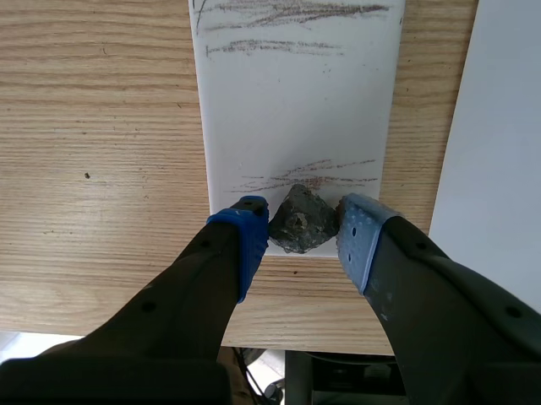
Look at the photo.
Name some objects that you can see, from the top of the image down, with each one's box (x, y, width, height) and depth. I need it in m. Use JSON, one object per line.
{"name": "white paper sheet", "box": [429, 0, 112, 312], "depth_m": 0.127}
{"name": "white paper sheet", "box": [189, 0, 216, 215], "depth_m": 0.102}

